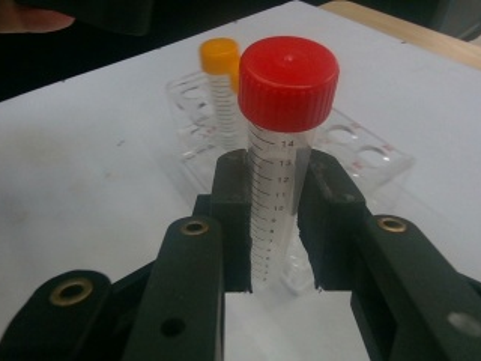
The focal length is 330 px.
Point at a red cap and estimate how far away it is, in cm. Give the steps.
Position in the image: (289, 69)
Edges: (239, 84), (335, 84)
Size in the image = 335 - 239 = 96 px
Actual size ≈ 1.9 cm
Distance from the camera = focal length * actual size / size in the image = 330 * 1.9 / 96 = 6.5 cm
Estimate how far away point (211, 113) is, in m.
0.217
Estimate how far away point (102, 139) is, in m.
0.308
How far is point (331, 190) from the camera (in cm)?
8.1
